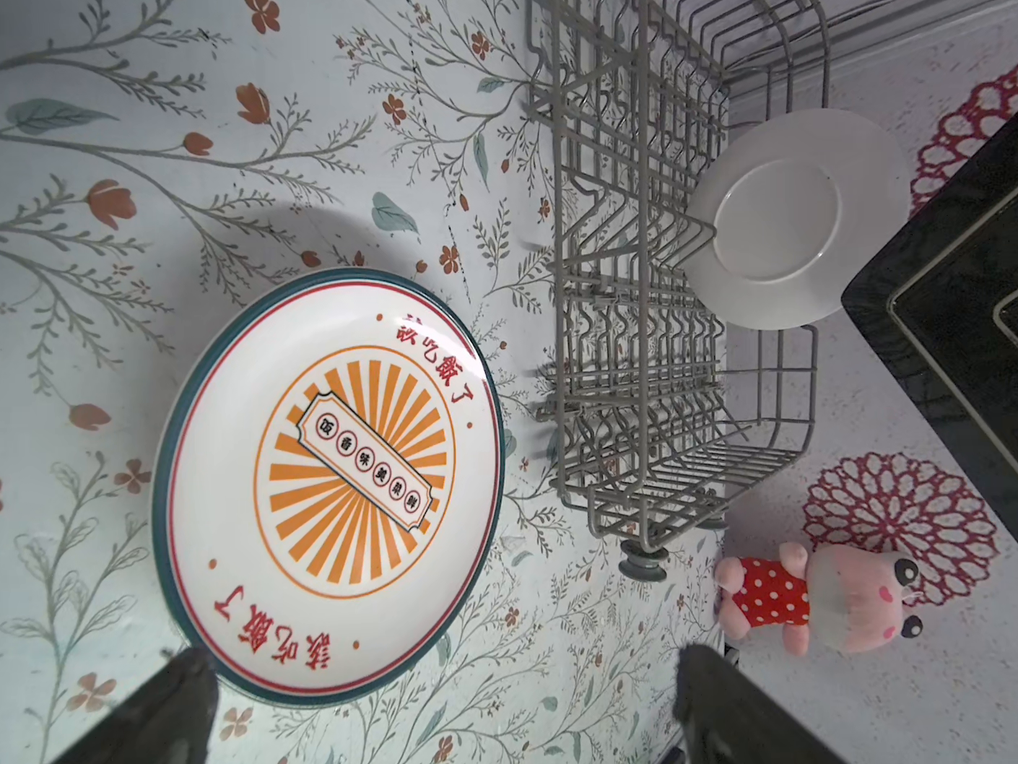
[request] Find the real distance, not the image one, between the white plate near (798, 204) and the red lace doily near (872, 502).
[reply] Approx. 15.2 inches
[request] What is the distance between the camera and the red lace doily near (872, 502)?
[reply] Approx. 22.7 inches
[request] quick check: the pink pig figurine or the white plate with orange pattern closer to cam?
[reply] The white plate with orange pattern
